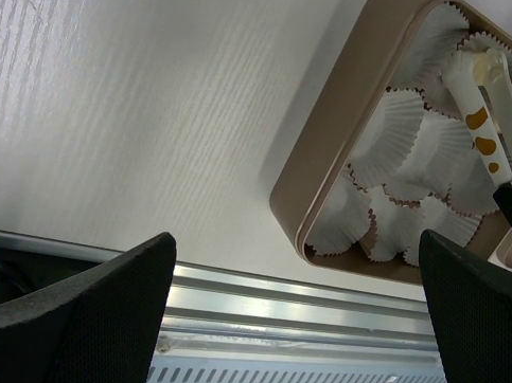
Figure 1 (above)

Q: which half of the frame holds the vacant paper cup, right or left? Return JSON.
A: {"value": "right"}
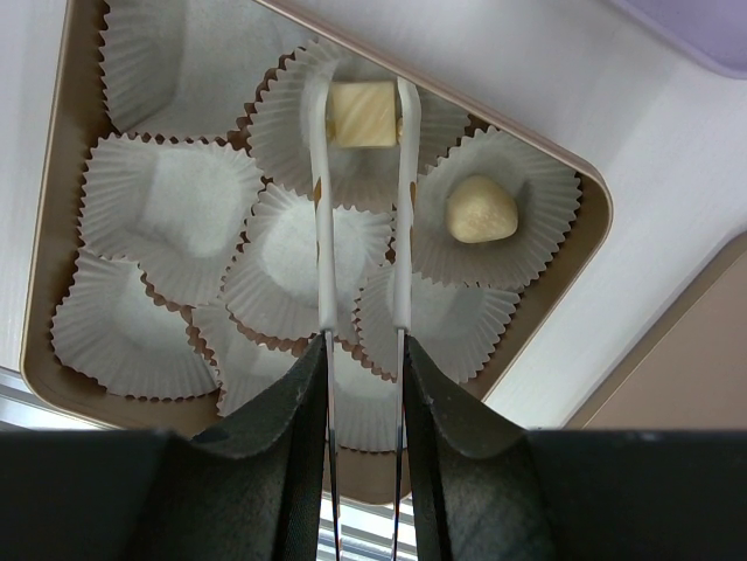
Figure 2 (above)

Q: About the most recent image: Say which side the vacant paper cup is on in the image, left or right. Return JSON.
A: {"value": "left"}
